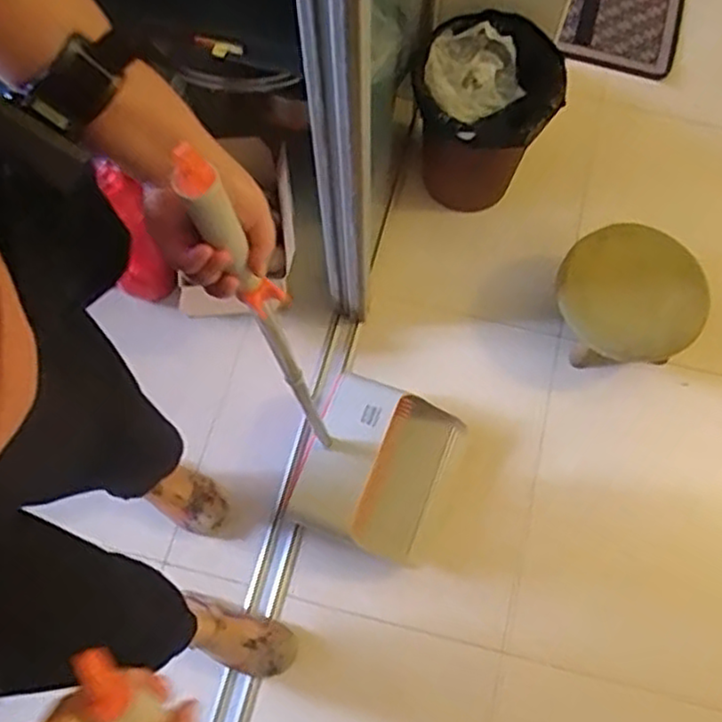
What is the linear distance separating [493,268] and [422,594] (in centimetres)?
71.6

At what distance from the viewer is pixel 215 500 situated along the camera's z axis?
1.295 meters

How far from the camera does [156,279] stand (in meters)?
1.334

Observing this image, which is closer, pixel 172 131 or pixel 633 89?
pixel 172 131

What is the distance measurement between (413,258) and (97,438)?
933mm

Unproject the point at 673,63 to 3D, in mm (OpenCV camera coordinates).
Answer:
(768, -730, 1694)

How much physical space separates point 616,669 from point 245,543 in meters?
0.704

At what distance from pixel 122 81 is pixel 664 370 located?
49.49 inches

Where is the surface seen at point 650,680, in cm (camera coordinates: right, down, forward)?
(51.5, 56.9, 122.2)

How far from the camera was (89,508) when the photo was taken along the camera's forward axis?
129.4 centimetres

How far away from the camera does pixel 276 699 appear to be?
1.202m

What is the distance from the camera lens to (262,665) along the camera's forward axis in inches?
46.67

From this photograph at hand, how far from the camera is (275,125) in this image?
1336 millimetres

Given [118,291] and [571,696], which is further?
[118,291]

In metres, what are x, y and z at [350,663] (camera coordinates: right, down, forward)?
(-0.017, 0.531, 1.231)

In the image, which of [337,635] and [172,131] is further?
[337,635]

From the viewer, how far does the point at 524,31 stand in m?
1.336

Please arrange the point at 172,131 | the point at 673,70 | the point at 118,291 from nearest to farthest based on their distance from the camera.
the point at 172,131
the point at 118,291
the point at 673,70

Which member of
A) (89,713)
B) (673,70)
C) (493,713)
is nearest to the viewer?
(89,713)

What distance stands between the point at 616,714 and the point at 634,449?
1.582 feet

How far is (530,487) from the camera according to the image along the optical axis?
135.3 cm

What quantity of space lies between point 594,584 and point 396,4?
1.106 metres

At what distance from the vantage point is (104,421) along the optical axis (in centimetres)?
81.2
